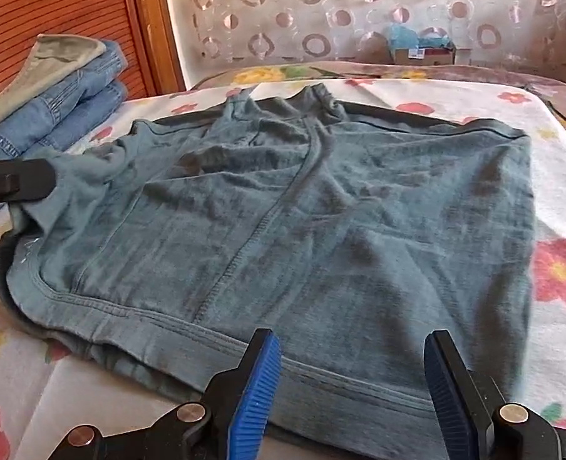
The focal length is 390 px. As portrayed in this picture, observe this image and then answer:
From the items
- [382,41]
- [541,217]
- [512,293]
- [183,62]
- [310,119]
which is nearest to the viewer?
[512,293]

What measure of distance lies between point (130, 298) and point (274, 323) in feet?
0.318

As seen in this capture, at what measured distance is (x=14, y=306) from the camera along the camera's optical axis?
24.4 cm

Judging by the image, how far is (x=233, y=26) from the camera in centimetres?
206.0

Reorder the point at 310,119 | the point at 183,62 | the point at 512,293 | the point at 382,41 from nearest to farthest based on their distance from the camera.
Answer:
the point at 512,293 → the point at 310,119 → the point at 382,41 → the point at 183,62

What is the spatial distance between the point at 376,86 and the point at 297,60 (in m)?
1.801

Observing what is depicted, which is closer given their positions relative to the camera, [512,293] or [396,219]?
[512,293]

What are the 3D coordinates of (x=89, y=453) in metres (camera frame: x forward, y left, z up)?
(0.067, 0.043, -0.045)

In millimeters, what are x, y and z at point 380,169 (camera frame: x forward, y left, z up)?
(282, -71, 45)

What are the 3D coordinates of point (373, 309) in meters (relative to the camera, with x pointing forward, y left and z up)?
(0.190, -0.044, -0.039)

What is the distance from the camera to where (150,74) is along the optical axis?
137.9 cm

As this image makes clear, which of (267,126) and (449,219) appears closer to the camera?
(449,219)

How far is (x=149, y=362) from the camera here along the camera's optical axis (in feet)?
0.621

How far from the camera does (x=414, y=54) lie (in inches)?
65.14

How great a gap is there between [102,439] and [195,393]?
0.107 meters

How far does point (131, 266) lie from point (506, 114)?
37.1 centimetres

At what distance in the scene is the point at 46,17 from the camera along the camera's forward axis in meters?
0.889

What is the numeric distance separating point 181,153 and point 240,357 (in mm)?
237

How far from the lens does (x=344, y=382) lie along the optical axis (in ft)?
0.537

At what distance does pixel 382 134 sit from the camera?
1.060 ft

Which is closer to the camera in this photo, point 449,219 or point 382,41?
point 449,219

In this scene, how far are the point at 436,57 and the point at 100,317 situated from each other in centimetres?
184.6

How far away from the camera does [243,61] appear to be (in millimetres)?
2182
